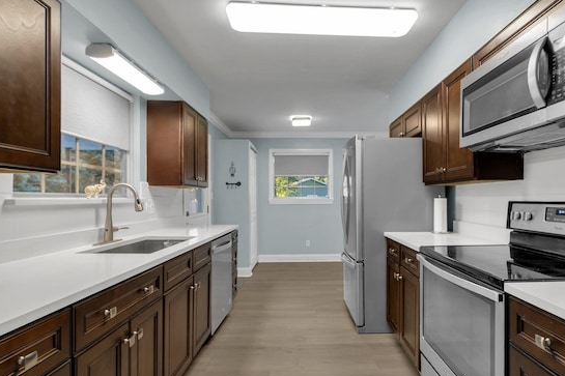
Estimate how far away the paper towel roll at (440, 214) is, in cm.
276.2
